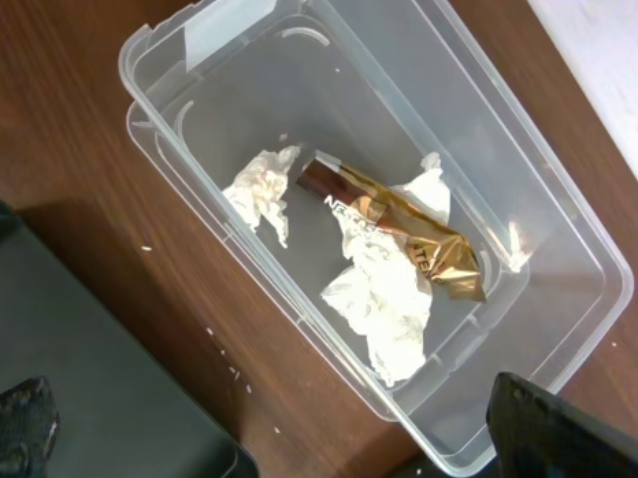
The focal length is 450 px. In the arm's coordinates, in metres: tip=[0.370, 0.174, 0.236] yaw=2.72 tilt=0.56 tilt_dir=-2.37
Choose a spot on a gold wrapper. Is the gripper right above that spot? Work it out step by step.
Gold wrapper: at (441, 254)
Spot straight below the gripper: (201, 305)
Error right in the image ≈ 0.172 m
Error up in the image ≈ 0.041 m
Image right, in the arm's axes = (cos(yaw), sin(yaw)) = (cos(2.72), sin(2.72)) = (-0.912, 0.409)
Image up, in the arm's axes = (-sin(yaw), cos(yaw)) = (-0.409, -0.912)
Move = error right · image right + error up · image up = 0.172 · (-0.912, 0.409) + 0.041 · (-0.409, -0.912) = (-0.174, 0.033) m
Target = tip + move = (0.370, 0.174) + (-0.174, 0.033) = (0.196, 0.207) m
Distance to move = √((-0.174)² + 0.033²) = 0.177 m
Lined up (within 0.02 m)? 0.177 ≥ 0.02, so no
